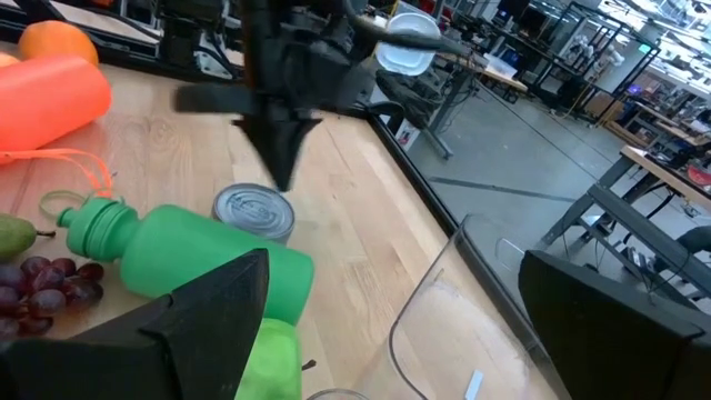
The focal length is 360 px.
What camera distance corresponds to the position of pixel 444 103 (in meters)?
3.081

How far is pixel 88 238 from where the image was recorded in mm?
256

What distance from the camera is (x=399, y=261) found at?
45.6cm

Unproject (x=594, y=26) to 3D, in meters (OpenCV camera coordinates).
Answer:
(3.079, -2.283, 4.612)

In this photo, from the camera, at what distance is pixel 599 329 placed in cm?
7.3

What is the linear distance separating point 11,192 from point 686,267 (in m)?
2.742

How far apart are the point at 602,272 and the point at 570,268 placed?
313.4cm

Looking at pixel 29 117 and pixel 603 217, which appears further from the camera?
pixel 603 217

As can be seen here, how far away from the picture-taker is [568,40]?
4761 millimetres

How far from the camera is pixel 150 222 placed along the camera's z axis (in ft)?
0.864

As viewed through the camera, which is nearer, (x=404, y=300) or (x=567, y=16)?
(x=404, y=300)

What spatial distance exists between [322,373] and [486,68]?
2.782 meters

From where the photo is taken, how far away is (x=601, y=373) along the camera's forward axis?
7.4cm

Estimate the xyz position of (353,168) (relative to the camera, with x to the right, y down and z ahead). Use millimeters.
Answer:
(-7, -54, 585)

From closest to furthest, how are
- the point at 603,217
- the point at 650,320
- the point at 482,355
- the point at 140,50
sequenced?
1. the point at 650,320
2. the point at 482,355
3. the point at 140,50
4. the point at 603,217

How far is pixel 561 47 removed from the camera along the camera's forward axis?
4.816 m

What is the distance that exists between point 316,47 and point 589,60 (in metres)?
5.743
